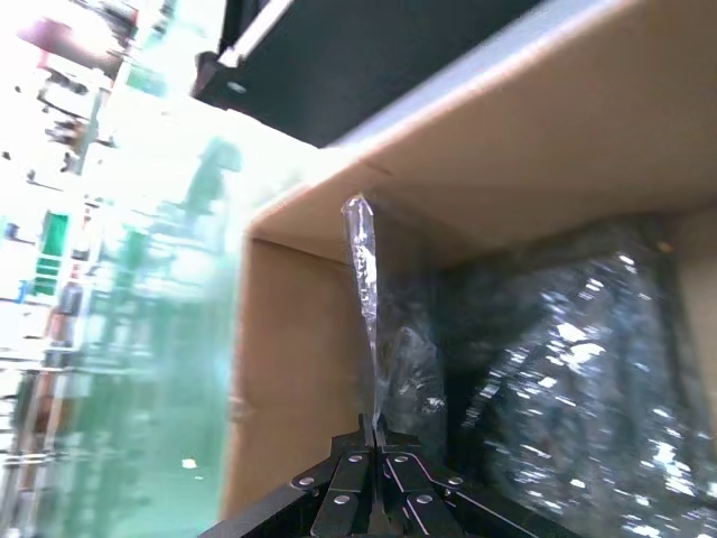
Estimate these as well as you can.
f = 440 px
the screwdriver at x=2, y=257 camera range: No screwdriver in view
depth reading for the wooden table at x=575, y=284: Not in this picture
box wall (x, y): x=292, y=371
the spot at pixel x=292, y=57 → the spot at pixel x=527, y=108 length: 10.9 inches
